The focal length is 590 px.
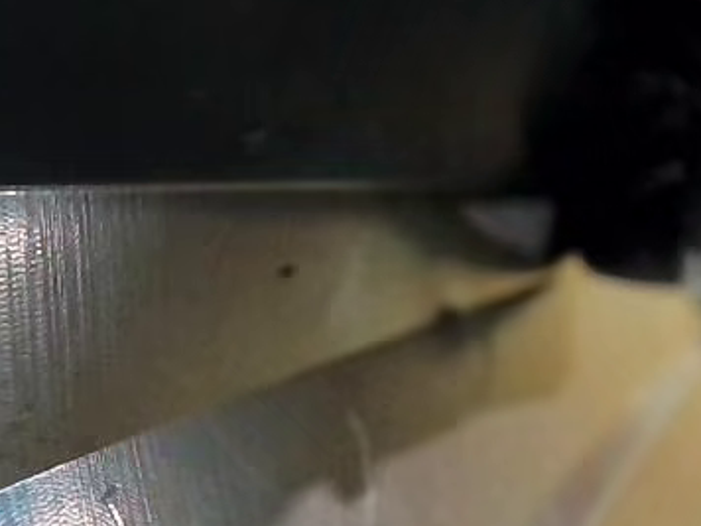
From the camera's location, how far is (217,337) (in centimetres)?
6.9

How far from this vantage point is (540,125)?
9.5 centimetres

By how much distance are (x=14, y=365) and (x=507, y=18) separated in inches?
2.70

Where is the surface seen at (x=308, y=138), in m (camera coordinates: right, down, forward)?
(-0.005, -0.015, 0.076)

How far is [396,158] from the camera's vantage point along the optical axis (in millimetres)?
86

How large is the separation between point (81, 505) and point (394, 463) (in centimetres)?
4.6

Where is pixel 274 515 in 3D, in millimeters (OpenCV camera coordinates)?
(-9, 32, 72)

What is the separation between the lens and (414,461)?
0.295 ft

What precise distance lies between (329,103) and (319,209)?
0.01 metres

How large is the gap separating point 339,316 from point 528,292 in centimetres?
5.6

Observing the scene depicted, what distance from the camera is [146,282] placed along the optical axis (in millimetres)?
63

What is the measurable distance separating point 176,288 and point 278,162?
0.80 inches

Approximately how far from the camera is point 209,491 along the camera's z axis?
0.07 meters

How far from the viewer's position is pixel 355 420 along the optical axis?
84mm

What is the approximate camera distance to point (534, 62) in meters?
0.09

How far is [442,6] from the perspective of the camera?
73 millimetres

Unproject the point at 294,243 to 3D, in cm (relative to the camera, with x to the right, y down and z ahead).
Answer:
(-0.7, -0.2, 7.8)
